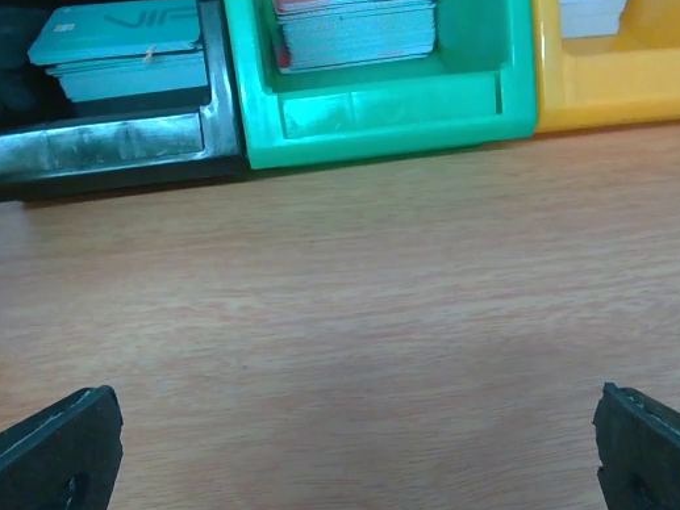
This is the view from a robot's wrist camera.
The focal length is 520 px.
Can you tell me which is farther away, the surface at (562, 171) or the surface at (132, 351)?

surface at (562, 171)

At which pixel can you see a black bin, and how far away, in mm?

(94, 150), 207 mm

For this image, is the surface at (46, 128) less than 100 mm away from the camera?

No

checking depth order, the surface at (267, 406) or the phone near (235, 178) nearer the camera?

Not in the image

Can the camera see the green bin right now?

Yes

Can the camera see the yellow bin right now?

Yes

